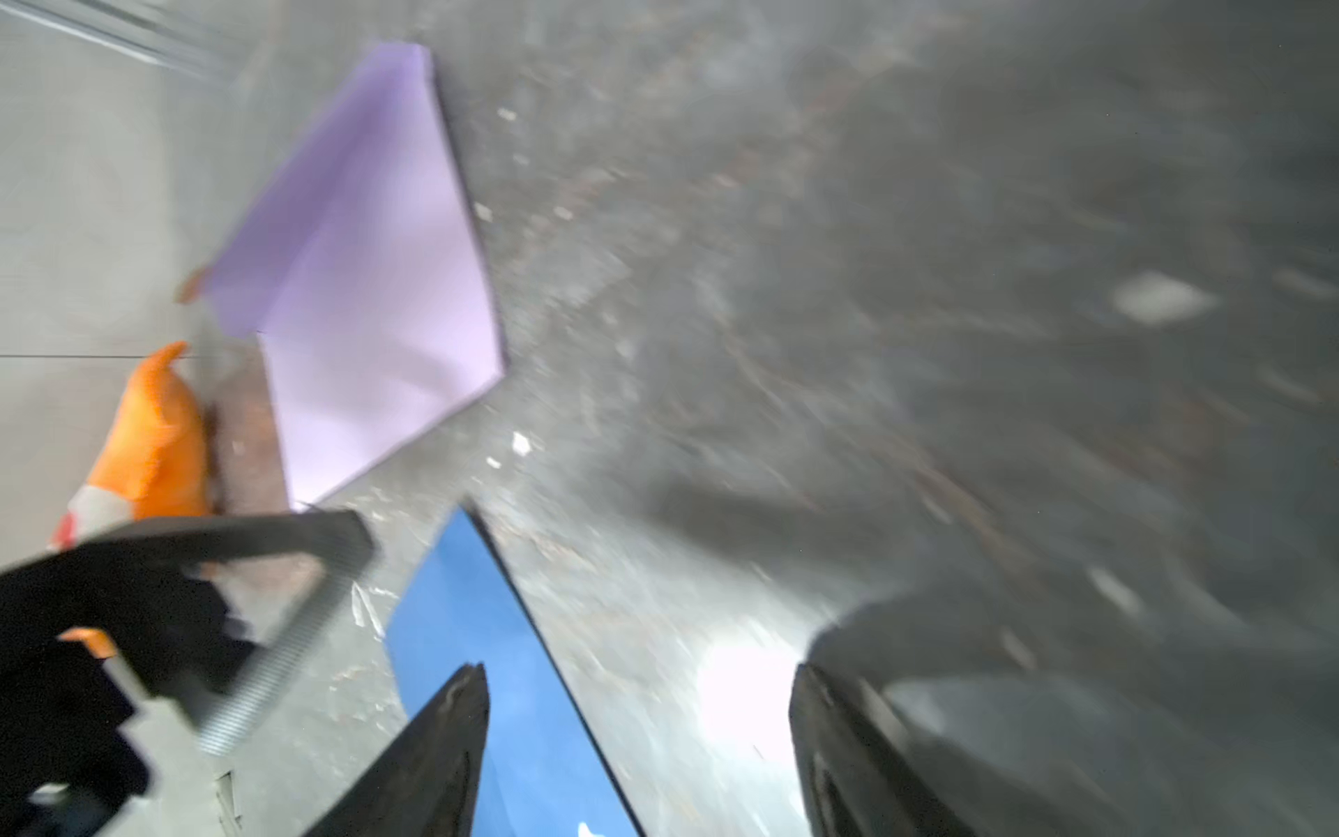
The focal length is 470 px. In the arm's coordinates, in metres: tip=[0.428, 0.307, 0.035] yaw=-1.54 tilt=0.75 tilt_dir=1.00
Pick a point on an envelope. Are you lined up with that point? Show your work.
Envelope: pixel (462, 616)
Where the gripper would land, going straight down: (699, 643)
Gap right in the image ≈ -0.101 m
Gap up in the image ≈ -0.024 m (measured parallel to the ground, though from here the point appears above the landing spot)
Image right, in the arm's axes = (cos(yaw), sin(yaw)) = (cos(-1.54), sin(-1.54)) = (0.031, -1.000)
Image up, in the arm's axes = (-sin(yaw), cos(yaw)) = (1.000, 0.031)
Move = gap right · image right + gap up · image up = -0.101 · (0.031, -1.000) + (-0.024) · (1.000, 0.031) = (-0.027, 0.100) m
New position = tip + move = (0.428, 0.307) + (-0.027, 0.100) = (0.401, 0.407) m
Distance to move = √((-0.027)² + 0.100²) = 0.104 m
Lined up (within 0.02 m)? 0.104 ≥ 0.02, so no
